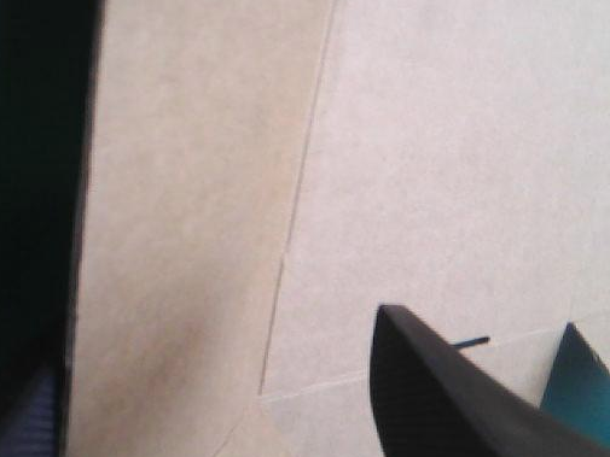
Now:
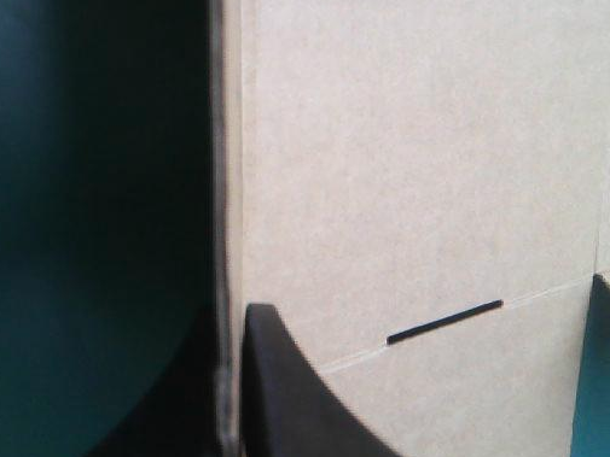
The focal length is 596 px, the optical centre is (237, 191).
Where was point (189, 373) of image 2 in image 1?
on the gripper
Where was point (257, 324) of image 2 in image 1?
on the gripper
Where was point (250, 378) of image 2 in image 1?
on the gripper
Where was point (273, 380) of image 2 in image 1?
on the gripper
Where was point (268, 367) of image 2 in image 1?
on the gripper
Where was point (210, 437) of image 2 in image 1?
on the gripper
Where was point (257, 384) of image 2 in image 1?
on the gripper
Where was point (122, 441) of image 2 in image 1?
on the gripper
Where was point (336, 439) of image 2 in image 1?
on the gripper
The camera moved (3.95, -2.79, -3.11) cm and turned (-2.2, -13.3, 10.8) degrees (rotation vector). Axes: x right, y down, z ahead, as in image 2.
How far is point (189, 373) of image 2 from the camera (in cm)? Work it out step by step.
Same point in image 1: it moves with the camera, so can't triangulate
Depth ≈ 8.8 cm
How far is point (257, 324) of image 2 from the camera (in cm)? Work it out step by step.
Same point in image 1: it moves with the camera, so can't triangulate
Depth ≈ 10.5 cm
